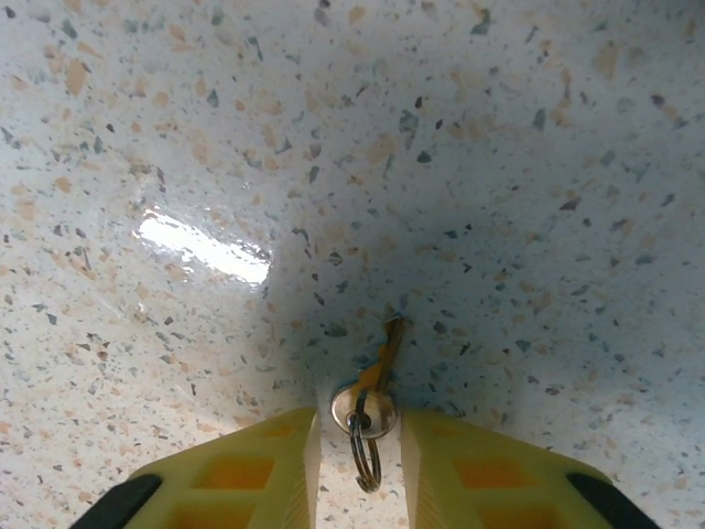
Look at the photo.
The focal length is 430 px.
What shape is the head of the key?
The head of the key is round.
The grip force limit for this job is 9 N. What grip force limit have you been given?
My grip force limit is 9 N.
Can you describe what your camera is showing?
A small metal key on a ring lies on a pale speckled surface between two yellow gripper fingers.
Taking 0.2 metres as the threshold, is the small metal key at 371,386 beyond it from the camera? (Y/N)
N
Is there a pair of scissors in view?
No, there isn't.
